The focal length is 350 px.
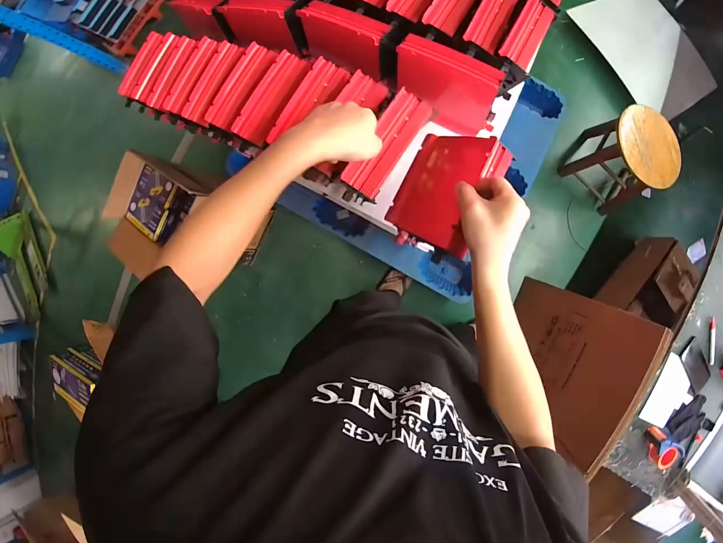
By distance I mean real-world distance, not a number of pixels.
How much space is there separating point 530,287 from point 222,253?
1368 millimetres

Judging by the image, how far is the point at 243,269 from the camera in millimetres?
1598

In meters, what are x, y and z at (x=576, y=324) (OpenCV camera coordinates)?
(0.703, 0.173, 0.964)

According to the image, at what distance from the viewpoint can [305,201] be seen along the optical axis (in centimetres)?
141.9

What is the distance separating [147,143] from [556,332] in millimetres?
2303

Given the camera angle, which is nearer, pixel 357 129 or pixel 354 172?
pixel 357 129

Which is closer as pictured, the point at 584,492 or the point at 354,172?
the point at 584,492

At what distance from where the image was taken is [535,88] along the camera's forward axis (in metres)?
1.191

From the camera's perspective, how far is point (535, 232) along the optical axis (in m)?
1.384

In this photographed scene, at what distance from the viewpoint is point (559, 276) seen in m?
1.381

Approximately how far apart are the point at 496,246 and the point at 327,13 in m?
0.493

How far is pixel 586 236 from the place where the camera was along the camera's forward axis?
133.2 cm

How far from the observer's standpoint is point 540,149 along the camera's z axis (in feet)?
4.010

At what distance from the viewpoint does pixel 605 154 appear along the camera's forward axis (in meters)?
1.073

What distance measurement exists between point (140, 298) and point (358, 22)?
0.527 m

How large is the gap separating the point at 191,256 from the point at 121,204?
115.6 cm

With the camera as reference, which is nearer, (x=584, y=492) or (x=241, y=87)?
(x=584, y=492)

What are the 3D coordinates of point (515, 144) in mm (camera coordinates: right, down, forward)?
(631, -519, 1245)

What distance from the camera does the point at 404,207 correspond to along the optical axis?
56.0 cm

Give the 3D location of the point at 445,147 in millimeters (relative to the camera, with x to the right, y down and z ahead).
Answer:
(143, -212, 553)

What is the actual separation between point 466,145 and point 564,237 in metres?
1.093
